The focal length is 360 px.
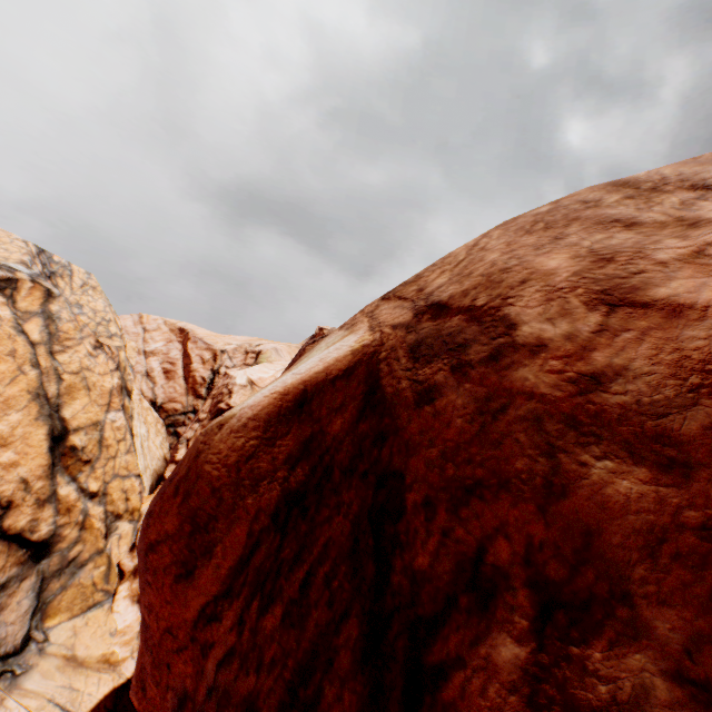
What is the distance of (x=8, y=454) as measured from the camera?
1573 centimetres

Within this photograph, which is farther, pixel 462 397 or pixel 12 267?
pixel 12 267

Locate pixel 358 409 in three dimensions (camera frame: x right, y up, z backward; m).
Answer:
(0.02, -0.42, -2.79)

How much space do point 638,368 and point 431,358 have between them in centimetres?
115

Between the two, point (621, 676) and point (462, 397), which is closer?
point (621, 676)

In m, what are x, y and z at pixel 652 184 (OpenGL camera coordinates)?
(2.95, 1.71, -3.54)

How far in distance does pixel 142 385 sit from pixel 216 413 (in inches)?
607

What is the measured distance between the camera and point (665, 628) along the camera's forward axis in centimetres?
146

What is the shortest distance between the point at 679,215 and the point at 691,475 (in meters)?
2.26

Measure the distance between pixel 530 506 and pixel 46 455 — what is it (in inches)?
888

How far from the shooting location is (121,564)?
788 inches

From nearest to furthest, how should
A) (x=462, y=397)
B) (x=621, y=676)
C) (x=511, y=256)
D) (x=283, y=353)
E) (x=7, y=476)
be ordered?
(x=621, y=676)
(x=462, y=397)
(x=511, y=256)
(x=7, y=476)
(x=283, y=353)

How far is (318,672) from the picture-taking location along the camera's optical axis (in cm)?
229

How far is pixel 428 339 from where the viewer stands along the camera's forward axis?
8.59ft

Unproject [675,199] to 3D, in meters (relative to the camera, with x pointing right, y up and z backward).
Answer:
(2.83, 1.38, -3.14)

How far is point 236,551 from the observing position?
3.11 metres

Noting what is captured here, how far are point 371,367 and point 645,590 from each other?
6.46ft

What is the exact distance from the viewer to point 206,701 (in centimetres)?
304

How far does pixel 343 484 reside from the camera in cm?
269

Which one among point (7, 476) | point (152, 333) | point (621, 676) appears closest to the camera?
point (621, 676)

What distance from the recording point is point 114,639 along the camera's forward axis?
58.9 ft

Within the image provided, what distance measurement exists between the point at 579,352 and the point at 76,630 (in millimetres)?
25336

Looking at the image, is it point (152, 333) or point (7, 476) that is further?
point (152, 333)
